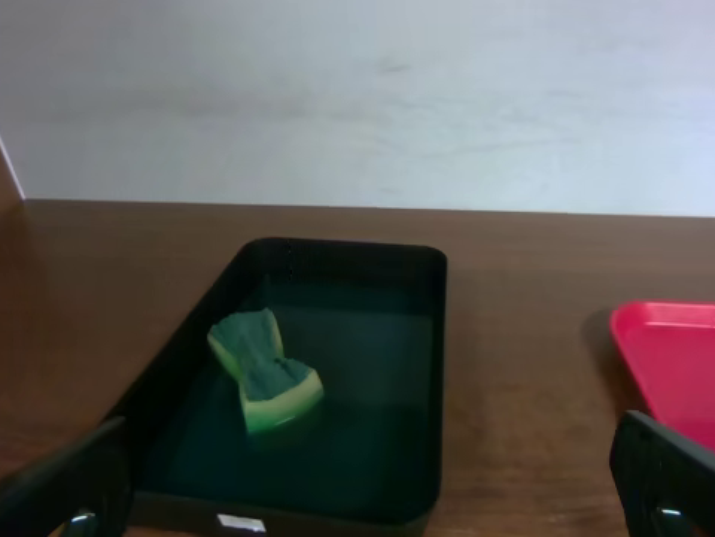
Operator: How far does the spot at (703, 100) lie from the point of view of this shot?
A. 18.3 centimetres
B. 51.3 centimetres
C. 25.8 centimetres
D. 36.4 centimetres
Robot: B
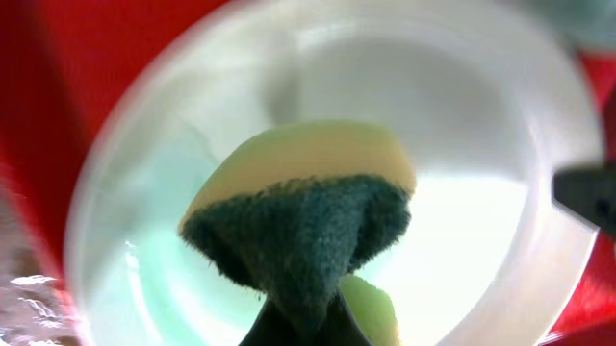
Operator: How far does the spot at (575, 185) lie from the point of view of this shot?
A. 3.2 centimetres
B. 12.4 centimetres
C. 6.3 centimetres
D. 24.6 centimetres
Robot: B
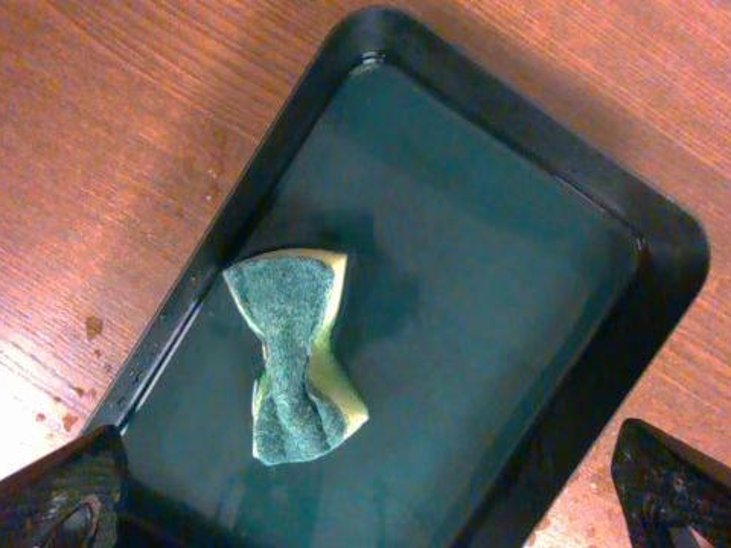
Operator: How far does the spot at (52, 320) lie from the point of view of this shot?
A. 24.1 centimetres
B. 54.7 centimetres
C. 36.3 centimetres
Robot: A
